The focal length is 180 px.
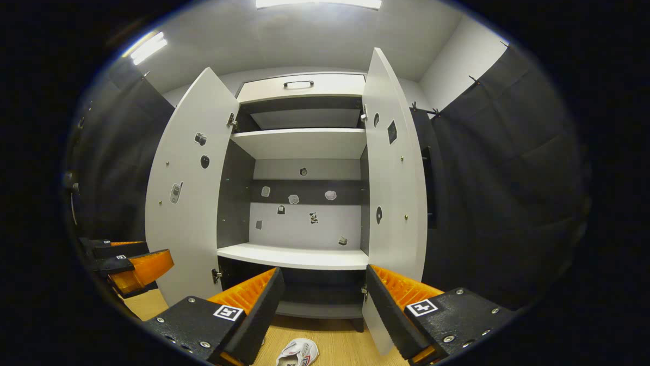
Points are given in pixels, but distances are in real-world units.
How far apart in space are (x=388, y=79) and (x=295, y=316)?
0.791m

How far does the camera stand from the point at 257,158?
805 millimetres

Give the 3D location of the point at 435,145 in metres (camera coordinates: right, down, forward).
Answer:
(0.758, -0.295, 0.986)

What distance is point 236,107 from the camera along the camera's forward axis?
1.788 ft

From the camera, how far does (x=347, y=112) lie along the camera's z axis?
0.677 meters

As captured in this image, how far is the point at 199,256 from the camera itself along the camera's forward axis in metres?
0.362

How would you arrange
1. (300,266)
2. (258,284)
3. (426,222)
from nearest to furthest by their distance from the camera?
(258,284)
(426,222)
(300,266)

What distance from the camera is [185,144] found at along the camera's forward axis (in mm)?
322

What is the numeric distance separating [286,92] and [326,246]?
75.6 cm

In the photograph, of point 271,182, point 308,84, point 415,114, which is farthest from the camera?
point 415,114

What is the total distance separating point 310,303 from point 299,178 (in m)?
0.619

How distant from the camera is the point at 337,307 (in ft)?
1.571

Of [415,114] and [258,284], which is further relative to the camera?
[415,114]

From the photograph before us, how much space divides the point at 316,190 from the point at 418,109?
1.073 m

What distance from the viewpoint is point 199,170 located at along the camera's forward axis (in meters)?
0.393

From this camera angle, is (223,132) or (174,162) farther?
(223,132)

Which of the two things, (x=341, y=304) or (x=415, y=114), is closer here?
(x=341, y=304)

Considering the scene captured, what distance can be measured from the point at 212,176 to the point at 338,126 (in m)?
0.623

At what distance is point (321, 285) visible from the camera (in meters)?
0.680

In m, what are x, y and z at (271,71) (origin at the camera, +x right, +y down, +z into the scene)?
(-0.657, -1.589, 1.665)

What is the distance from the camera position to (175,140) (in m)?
0.285

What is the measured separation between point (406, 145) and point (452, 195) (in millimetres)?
896

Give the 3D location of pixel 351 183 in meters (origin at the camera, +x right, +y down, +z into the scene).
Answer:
(0.122, 0.004, 0.800)
